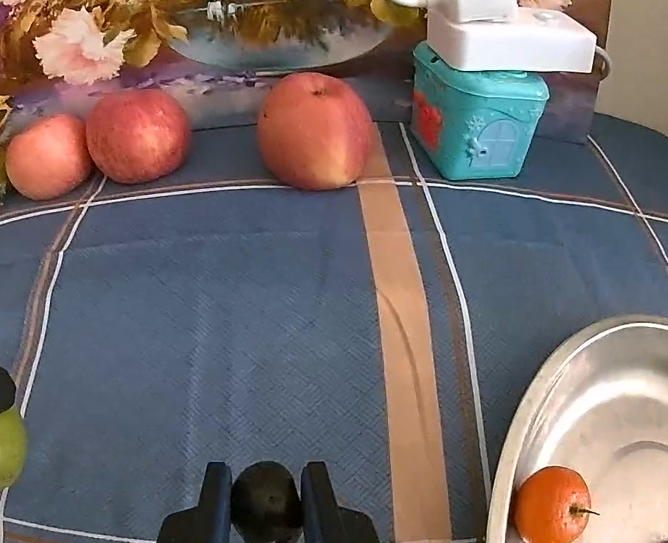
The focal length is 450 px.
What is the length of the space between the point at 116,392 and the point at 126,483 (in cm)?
4.9

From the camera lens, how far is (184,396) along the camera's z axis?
19.9 cm

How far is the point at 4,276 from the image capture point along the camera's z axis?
249mm

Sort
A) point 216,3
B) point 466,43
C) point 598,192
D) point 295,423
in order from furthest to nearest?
1. point 598,192
2. point 216,3
3. point 466,43
4. point 295,423

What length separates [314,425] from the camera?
7.57 inches

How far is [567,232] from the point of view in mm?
284

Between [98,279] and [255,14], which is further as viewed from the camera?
[255,14]

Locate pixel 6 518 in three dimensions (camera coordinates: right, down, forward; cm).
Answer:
(-16.0, 11.6, 14.9)

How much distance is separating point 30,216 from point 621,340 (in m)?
0.405

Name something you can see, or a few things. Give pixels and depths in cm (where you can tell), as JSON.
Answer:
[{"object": "blue checked tablecloth", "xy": [191, 328], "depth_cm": 22.3}, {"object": "tangerine", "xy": [551, 507], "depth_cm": 14.5}, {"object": "round metal tray", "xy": [647, 371]}, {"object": "small dark fruit", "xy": [267, 507], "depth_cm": 10.8}, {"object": "largest apple", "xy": [315, 130], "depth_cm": 26.2}, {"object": "teal toy house", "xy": [477, 123], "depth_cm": 27.5}]

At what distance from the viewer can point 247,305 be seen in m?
0.232

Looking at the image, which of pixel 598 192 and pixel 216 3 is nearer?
pixel 216 3

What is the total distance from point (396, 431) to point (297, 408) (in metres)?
0.047

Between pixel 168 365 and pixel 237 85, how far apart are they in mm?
238

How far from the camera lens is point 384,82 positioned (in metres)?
0.343

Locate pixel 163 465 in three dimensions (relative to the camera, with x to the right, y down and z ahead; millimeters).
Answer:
(-77, 87, 176)

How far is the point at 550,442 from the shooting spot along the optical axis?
18.6 centimetres

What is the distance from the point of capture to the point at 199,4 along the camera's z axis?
286 millimetres
